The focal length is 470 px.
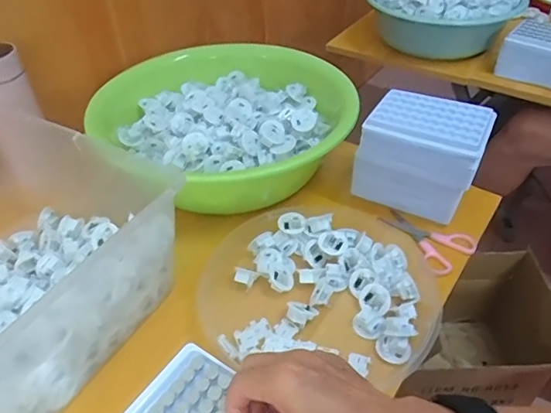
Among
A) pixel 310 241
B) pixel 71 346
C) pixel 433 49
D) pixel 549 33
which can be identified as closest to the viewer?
pixel 71 346

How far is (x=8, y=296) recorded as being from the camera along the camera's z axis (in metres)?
0.47

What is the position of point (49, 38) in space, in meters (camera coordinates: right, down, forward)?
(-0.363, -0.270, 0.753)

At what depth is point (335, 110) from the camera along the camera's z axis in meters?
0.66

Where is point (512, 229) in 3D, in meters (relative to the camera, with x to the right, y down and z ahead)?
(0.601, 0.058, 1.192)

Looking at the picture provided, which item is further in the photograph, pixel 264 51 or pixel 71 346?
pixel 264 51

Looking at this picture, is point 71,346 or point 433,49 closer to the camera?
point 71,346

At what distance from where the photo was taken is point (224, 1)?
1088mm

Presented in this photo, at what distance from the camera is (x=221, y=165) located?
565 millimetres

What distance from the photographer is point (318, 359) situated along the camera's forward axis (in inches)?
12.07

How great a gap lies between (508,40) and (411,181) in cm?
40.6

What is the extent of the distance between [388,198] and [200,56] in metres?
0.34

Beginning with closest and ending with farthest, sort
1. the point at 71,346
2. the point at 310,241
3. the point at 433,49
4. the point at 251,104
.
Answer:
the point at 71,346
the point at 310,241
the point at 251,104
the point at 433,49

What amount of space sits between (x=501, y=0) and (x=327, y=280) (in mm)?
634

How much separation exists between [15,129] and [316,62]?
400 millimetres

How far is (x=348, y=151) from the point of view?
0.67 metres

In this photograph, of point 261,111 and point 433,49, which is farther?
point 433,49

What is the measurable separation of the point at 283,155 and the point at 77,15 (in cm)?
46.7

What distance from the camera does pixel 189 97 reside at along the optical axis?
66.6cm

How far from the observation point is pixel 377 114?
0.54 meters

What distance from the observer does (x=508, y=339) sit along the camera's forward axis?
91.3 centimetres

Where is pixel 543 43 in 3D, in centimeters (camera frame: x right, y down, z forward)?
(44.5, -27.0, 78.1)

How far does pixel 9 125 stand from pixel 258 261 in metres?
0.33
